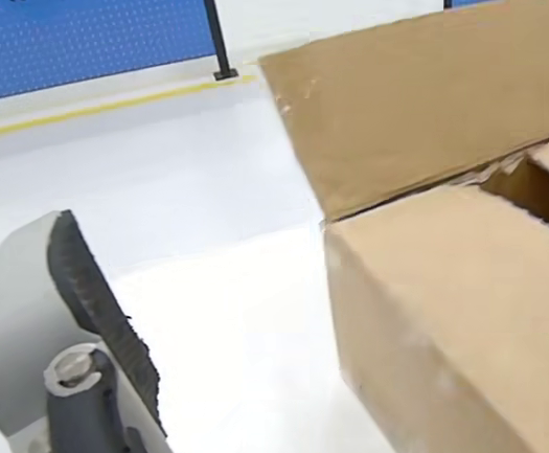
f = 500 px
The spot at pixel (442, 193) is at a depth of 32.8 centimeters.
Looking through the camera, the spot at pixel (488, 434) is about 21.6 centimeters away.
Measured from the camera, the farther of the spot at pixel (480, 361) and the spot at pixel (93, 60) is the spot at pixel (93, 60).
